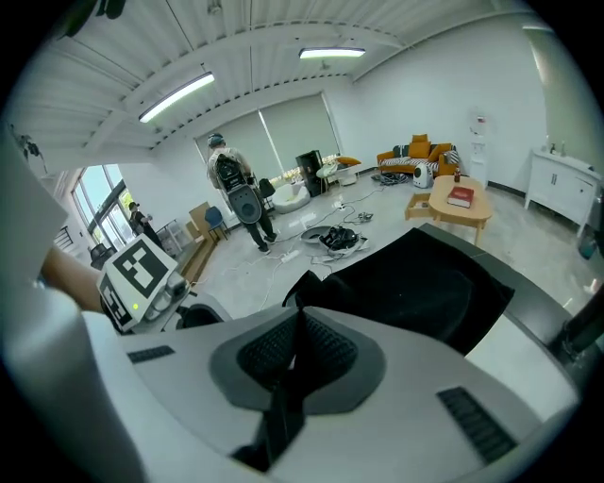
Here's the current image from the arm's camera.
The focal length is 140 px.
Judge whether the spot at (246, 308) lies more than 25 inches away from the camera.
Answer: yes
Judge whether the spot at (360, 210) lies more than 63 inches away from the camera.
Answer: yes
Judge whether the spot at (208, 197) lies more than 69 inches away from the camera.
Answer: yes
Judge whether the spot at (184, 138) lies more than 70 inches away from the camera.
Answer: yes
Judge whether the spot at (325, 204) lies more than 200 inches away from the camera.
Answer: no
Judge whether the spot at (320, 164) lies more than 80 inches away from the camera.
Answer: yes
